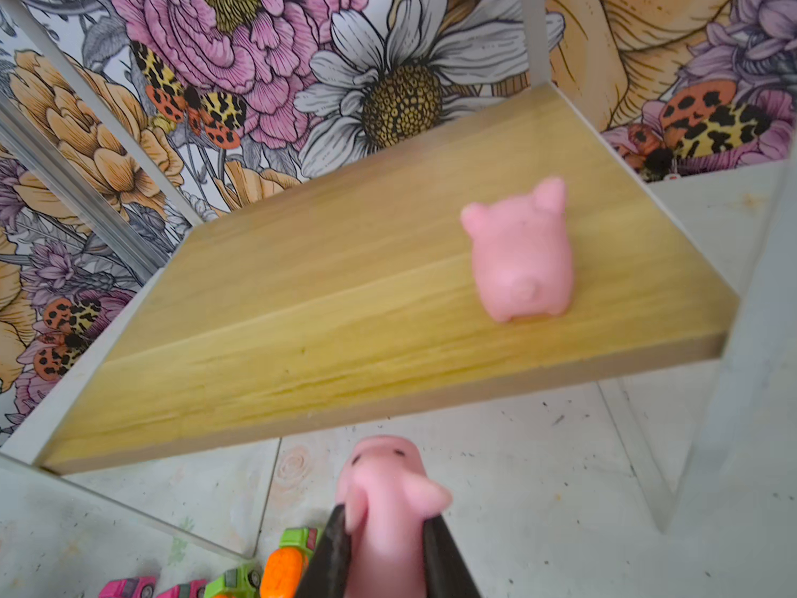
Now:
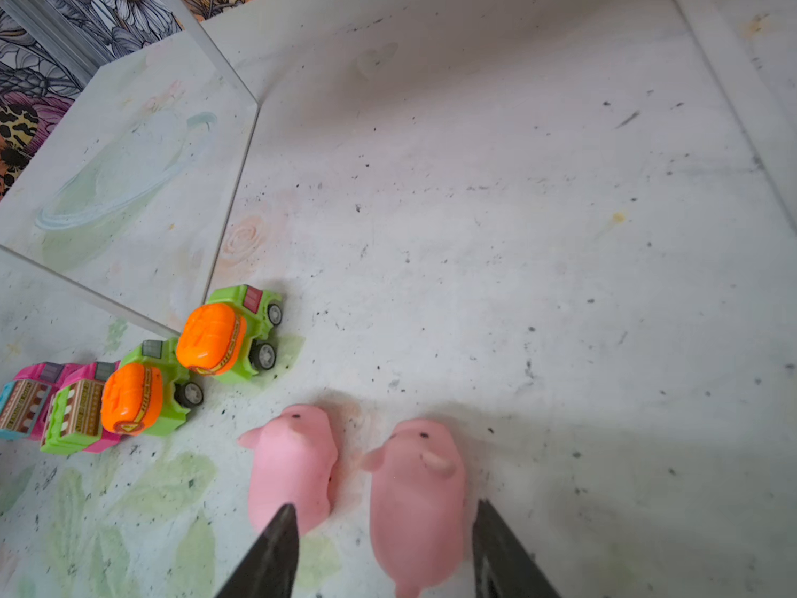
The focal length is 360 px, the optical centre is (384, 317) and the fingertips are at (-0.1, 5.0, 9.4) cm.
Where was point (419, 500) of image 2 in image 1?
out of view
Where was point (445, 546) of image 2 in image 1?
out of view
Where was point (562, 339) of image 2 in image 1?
[530, 593]
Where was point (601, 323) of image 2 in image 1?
[553, 581]
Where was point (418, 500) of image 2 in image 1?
out of view
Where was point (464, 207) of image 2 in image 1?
[459, 469]
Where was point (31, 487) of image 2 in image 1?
out of view
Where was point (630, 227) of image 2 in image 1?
[565, 506]
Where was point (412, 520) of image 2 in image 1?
out of view
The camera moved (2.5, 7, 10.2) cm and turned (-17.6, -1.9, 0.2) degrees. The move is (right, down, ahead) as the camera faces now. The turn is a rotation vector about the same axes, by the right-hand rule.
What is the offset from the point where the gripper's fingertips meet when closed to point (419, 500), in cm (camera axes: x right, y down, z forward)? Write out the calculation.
In image 1: out of view, so can't triangulate
Depth by eye ≈ 10.6 cm
Right of the camera ≈ 1.0 cm
Down from the camera ≈ 5.0 cm
Offset = (right, down, depth) − fingertips = (1.0, 5.0, 10.6) − (-0.1, 5.0, 9.4) = (1.1, 0.0, 1.2) cm
If I closed now, would that point be between the fingertips? maybe
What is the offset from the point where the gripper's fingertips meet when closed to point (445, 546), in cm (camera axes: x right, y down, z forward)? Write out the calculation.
In image 1: out of view, so can't triangulate
Depth by eye ≈ 10.4 cm
Right of the camera ≈ 1.8 cm
Down from the camera ≈ 6.2 cm
Offset = (right, down, depth) − fingertips = (1.8, 6.2, 10.4) − (-0.1, 5.0, 9.4) = (1.9, 1.2, 1.0) cm
If I closed now, would that point be between the fingertips? maybe
